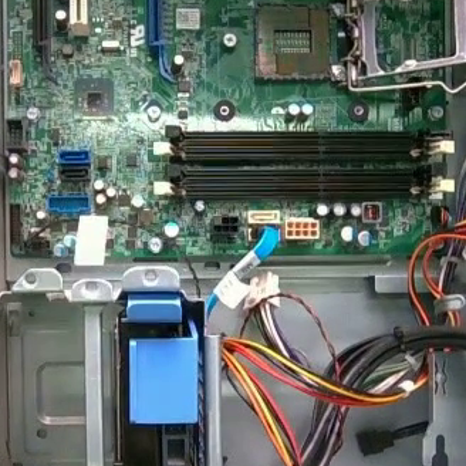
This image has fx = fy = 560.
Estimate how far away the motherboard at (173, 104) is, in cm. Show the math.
True size ~ 24.3 cm
Edge pixels: (6, 104), (443, 104)
Size in pixels = 443 - 6 = 437 px
Depth = focal length * true size / size in pixels = 560 * 24.3 / 437 = 31.1 cm
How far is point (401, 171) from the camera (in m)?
0.31
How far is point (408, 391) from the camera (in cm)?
26.9
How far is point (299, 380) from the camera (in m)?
0.25
